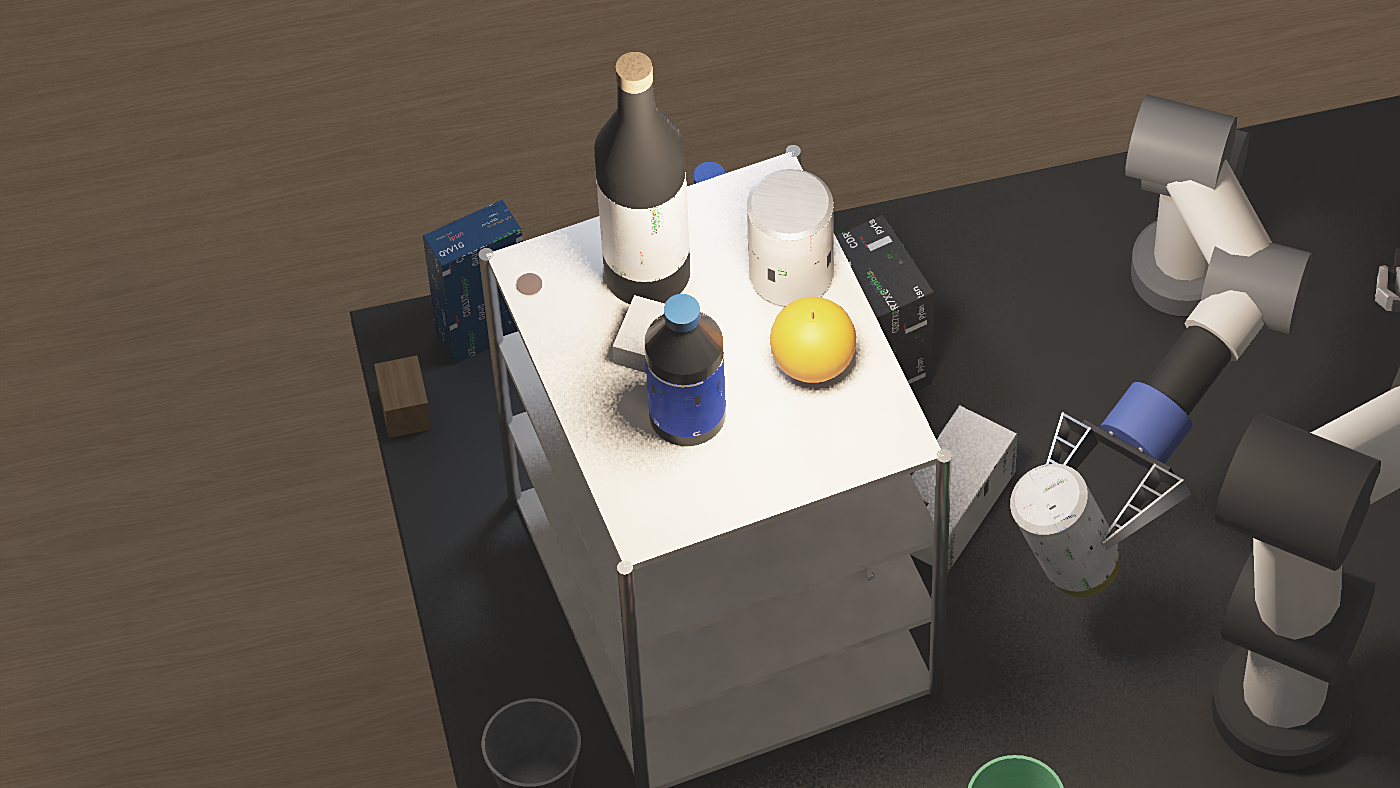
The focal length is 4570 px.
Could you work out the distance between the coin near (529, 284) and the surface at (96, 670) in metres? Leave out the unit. 1.5
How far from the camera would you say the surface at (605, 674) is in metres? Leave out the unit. 4.3
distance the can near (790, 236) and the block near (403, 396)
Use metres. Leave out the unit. 0.6
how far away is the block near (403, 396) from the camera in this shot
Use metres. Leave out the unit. 4.4
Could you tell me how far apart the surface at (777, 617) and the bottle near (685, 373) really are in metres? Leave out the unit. 0.4
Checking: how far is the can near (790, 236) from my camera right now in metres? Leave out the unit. 3.9
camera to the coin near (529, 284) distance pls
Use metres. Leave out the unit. 4.0
